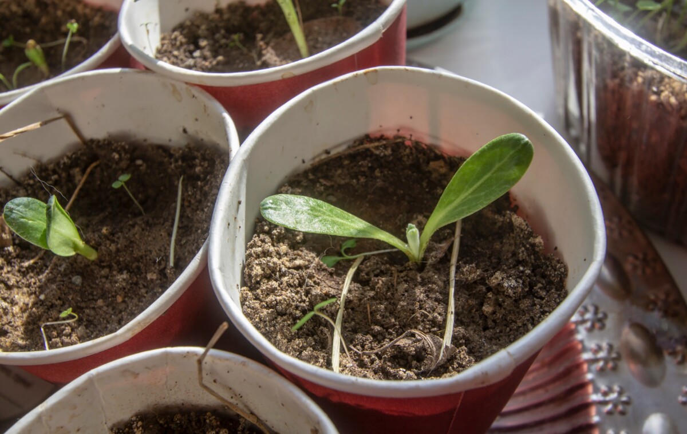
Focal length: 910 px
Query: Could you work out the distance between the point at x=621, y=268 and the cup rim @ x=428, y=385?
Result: Approximately 10.0 cm.
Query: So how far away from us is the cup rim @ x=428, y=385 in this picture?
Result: Approximately 16.1 cm.
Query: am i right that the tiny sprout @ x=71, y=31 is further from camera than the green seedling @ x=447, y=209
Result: Yep.
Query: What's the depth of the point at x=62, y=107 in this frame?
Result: Approximately 23.7 cm.
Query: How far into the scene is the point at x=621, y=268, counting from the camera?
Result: Approximately 24.0 cm.
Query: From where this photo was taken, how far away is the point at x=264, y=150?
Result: Approximately 20.4 cm.
